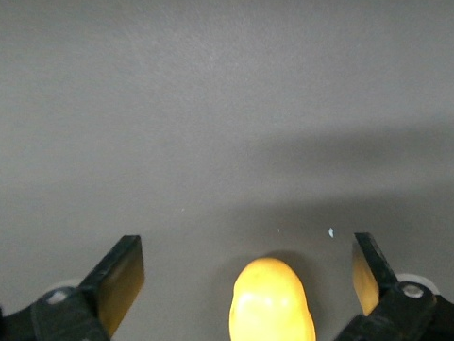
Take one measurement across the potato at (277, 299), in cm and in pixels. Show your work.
True size ~ 5.8 cm
Edges: (232, 299), (306, 299)
Size in the image = 306 - 232 = 74 px
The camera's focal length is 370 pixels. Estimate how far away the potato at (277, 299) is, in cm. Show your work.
Depth = focal length * true size / size in the image = 370 * 5.8 / 74 = 29.0 cm
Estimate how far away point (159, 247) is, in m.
0.32
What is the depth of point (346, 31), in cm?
29.8
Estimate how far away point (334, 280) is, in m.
0.31
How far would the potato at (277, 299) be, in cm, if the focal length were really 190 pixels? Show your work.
Depth = focal length * true size / size in the image = 190 * 5.8 / 74 = 14.9 cm
